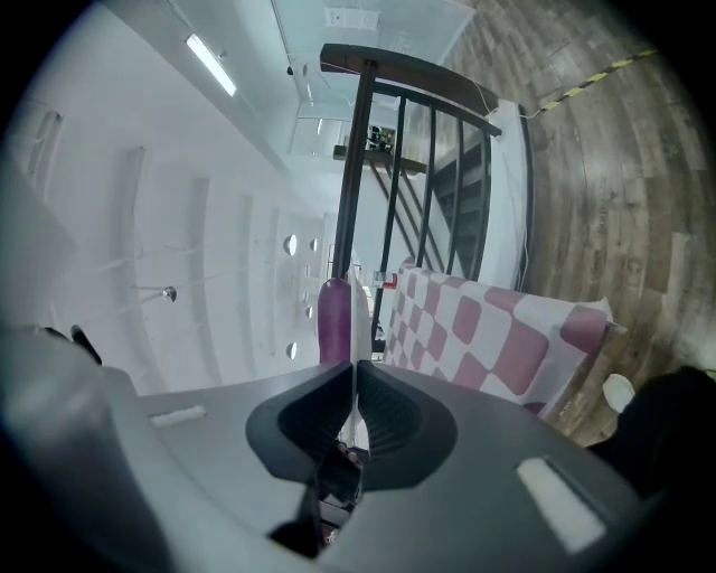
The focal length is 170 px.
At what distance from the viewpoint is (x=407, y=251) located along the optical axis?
7.609ft

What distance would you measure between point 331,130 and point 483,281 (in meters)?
4.137

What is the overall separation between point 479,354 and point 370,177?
8.226 ft

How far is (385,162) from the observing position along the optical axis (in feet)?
6.829

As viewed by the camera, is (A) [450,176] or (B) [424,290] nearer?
(B) [424,290]

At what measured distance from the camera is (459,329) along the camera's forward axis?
1.058ft

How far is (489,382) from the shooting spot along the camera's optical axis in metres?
0.216

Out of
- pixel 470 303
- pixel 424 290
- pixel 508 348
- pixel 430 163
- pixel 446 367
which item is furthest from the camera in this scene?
pixel 430 163

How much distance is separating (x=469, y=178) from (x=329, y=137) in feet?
10.348

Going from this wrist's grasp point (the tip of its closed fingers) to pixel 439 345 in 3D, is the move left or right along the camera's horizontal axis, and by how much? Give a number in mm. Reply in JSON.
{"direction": "right", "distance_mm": 208}

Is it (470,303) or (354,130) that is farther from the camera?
(354,130)

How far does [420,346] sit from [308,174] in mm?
3778

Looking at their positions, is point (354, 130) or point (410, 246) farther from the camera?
point (410, 246)

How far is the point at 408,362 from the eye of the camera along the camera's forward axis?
53.9cm

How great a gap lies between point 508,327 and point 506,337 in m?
0.016

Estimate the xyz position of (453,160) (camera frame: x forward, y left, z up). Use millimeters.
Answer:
(1537, -1086, 1400)

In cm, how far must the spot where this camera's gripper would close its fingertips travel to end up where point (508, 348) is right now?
25.3

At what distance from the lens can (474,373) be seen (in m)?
0.254

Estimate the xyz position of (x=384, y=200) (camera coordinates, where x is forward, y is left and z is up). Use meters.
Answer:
(2.199, -0.357, 1.139)

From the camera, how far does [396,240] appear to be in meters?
2.294

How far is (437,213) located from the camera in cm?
221.2

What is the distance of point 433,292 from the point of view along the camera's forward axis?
447mm

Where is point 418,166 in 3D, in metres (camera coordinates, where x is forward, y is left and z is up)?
(2.048, -0.855, 1.656)

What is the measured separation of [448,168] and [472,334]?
2.244 meters

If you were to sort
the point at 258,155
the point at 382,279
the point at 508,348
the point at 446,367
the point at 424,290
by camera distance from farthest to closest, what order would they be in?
the point at 258,155 → the point at 382,279 → the point at 424,290 → the point at 446,367 → the point at 508,348

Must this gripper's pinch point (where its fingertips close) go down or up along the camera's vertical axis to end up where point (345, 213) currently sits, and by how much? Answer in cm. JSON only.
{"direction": "up", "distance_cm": 37.7}

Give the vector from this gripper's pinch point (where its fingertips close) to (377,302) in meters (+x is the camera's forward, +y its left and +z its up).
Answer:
(0.767, -0.106, -0.049)
